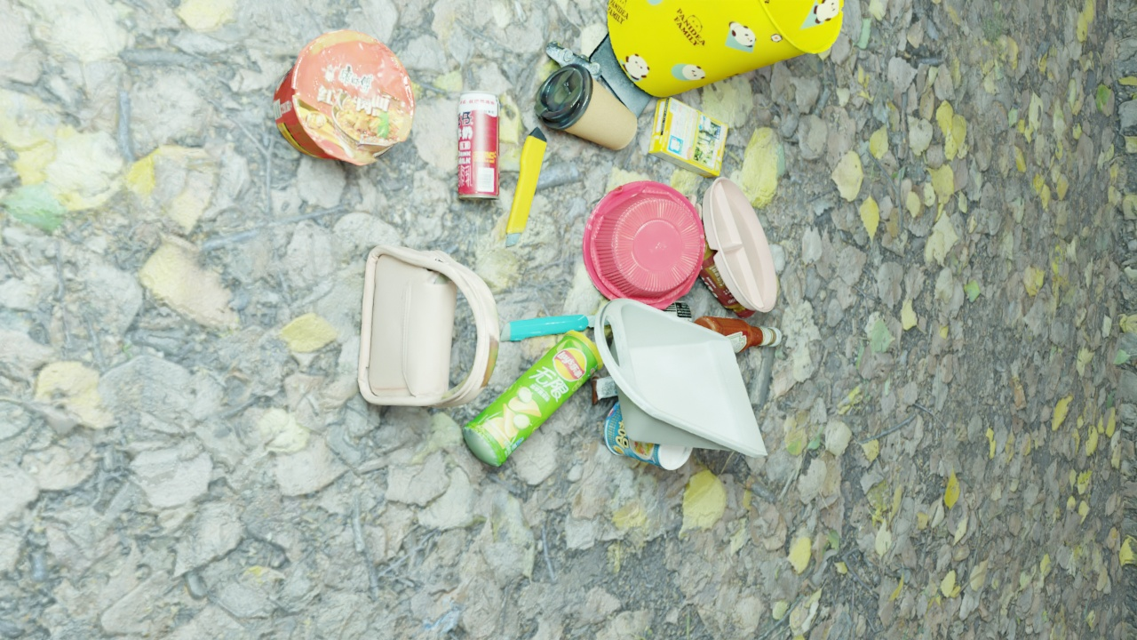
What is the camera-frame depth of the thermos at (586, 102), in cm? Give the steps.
Opposite edges: (545, 80), (624, 148)
Actual span across the view ≈ 14.4 cm
Span in the image = sqrt((624 - 545)^2 + (148 - 80)^2) = 104 px
Focal length ≈ 820 px
Distance from the camera = focal length * actual span / span in the image = 820 * 14.4 / 104 = 113.5 cm
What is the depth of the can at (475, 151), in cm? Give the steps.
Opposite edges: (478, 91), (478, 198)
Actual span across the view ≈ 13.6 cm
Span in the image = 198 - 91 = 107 px
Distance from the camera = focal length * actual span / span in the image = 820 * 13.6 / 107 = 104.2 cm
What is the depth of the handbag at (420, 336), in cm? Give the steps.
Opposite edges: (428, 250), (428, 406)
Actual span across the view ≈ 17.7 cm
Span in the image = 406 - 250 = 156 px
Distance from the camera = focal length * actual span / span in the image = 820 * 17.7 / 156 = 93.0 cm
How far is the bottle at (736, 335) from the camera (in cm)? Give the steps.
Opposite edges: (693, 321), (782, 334)
Actual span across the view ≈ 15.1 cm
Span in the image = sqrt((782 - 693)^2 + (334 - 321)^2) = 90 px
Distance from the camera = focal length * actual span / span in the image = 820 * 15.1 / 90 = 137.6 cm
